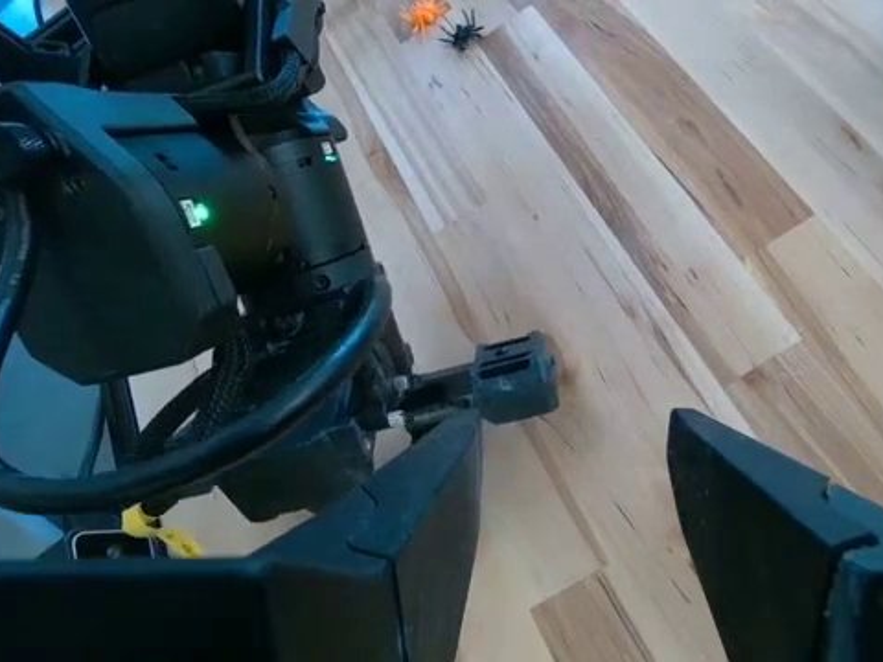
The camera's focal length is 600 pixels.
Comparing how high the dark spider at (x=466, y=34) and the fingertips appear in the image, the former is higher.
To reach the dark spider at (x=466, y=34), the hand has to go left.
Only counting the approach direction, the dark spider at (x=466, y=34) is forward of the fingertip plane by 35.2 centimeters.
